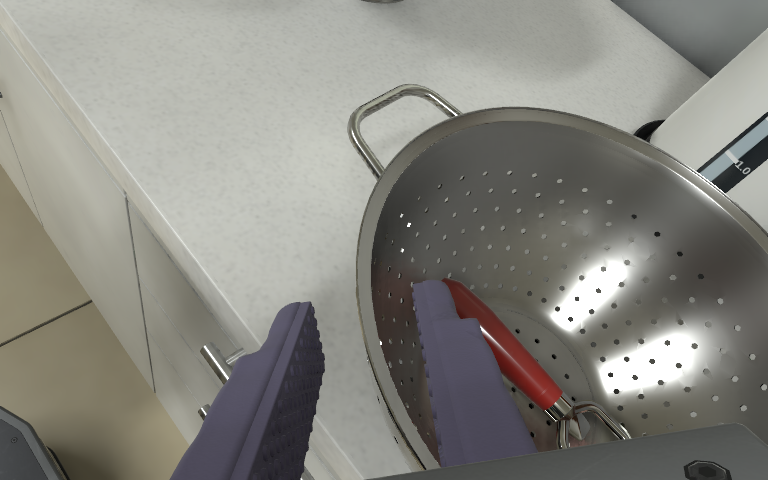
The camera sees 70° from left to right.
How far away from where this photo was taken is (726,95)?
0.40 m

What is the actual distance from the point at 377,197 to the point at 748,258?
0.21 meters

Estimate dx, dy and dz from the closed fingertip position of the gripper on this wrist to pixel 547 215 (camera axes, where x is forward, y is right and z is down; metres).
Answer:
(0.157, 0.107, -0.044)

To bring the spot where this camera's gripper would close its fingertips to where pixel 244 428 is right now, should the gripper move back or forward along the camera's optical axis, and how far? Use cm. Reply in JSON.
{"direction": "back", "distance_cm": 7.4}

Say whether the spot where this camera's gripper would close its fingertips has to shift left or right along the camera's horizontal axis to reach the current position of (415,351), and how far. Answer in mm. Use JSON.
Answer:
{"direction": "right", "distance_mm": 23}

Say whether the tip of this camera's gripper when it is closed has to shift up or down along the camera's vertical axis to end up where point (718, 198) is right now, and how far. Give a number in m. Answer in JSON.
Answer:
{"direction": "up", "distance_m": 0.051}

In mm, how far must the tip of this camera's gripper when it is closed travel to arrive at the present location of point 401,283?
117

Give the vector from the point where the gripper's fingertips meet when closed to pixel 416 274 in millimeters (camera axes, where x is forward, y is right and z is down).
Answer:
(127, 24, -9)

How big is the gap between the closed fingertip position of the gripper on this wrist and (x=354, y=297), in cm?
16.2

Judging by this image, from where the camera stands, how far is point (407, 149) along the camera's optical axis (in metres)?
0.25

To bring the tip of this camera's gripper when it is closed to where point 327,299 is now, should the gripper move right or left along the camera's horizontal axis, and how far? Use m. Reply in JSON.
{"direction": "left", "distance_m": 0.030}

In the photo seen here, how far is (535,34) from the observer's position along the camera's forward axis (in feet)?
1.94

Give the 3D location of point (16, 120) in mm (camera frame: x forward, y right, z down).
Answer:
(794, -532, -173)

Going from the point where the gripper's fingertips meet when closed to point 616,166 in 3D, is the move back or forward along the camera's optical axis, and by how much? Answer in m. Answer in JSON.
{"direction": "forward", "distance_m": 0.132}

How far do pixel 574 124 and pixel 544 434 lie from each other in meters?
0.17

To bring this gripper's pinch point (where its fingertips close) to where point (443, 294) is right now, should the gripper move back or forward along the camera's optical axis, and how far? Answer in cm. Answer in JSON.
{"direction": "back", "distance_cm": 1.9}

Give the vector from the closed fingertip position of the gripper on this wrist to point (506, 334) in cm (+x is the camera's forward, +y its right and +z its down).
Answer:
(11.4, 7.2, 2.3)

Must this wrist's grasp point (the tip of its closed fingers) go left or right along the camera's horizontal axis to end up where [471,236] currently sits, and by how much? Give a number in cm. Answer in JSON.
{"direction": "right", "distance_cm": 5.9}

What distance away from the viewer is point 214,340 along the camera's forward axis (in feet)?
1.75

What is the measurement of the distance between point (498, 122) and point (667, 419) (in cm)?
19.1
